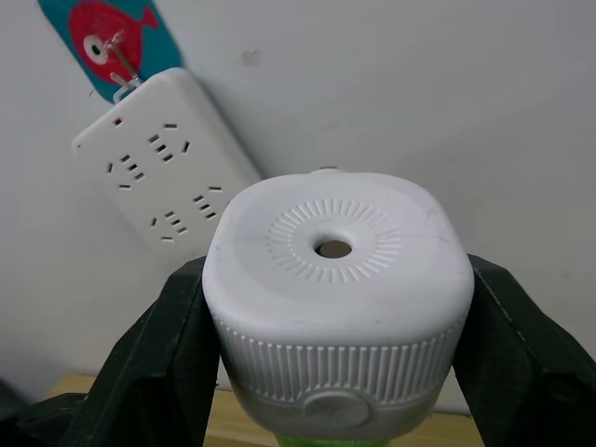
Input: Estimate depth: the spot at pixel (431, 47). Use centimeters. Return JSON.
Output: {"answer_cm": 17.7}
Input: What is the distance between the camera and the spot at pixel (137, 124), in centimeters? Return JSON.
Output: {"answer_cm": 21.0}
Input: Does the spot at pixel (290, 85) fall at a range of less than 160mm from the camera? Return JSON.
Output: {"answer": false}
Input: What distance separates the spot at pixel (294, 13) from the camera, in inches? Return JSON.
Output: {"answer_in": 7.3}
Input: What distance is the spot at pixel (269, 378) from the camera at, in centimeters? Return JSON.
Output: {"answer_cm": 7.1}
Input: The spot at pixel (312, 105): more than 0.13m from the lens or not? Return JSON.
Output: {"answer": true}
